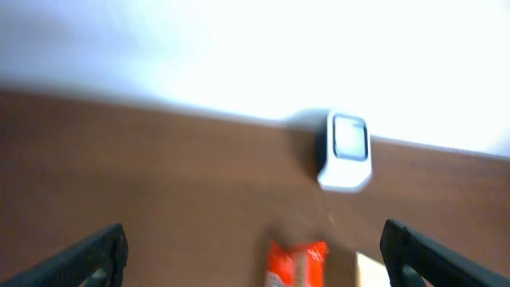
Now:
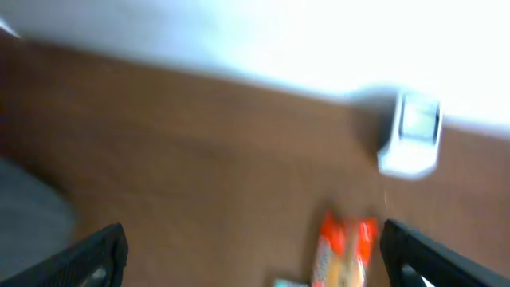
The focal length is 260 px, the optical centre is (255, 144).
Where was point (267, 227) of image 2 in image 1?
[204, 268]
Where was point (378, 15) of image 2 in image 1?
[294, 30]
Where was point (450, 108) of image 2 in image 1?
[373, 123]
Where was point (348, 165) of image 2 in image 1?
[289, 186]
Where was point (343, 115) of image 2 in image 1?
[277, 136]
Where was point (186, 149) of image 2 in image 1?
[99, 186]
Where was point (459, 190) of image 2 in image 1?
[395, 199]
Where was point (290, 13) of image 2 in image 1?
[209, 29]
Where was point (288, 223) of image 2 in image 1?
[230, 260]
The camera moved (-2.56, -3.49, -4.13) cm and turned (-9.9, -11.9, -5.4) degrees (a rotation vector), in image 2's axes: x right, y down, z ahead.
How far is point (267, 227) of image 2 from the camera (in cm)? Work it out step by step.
Same point in image 1: (204, 268)
Lens distortion: small
With the camera's turn undone = (204, 268) rotated by (9.9, 11.9, 5.4) degrees = (252, 212)
Shift in x = 252 - 267 = -15 px
Pixels from centre = 252 - 255 = -3 px
Depth = (focal length · move right - pixels from centre · move ahead) / shift = (260 · (-2.56) - (-3) · (-4.13)) / (-15) = (-665.6 - 12.39) / (-15) = -677.99 / (-15) = 45.2 cm
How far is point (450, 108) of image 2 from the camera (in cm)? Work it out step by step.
Same point in image 1: (373, 123)
Lens distortion: small
With the camera's turn undone = (373, 123) rotated by (9.9, 11.9, 5.4) degrees = (455, 87)
Shift in y = 87 - 108 = -21 px
Pixels from centre = 87 - 144 = -57 px
Depth = (focal length · move down - pixels from centre · move ahead) / shift = (260 · (-3.49) - (-57) · (-4.13)) / (-21) = (-907.4 - 235.41) / (-21) = -1142.81 / (-21) = 54.4 cm
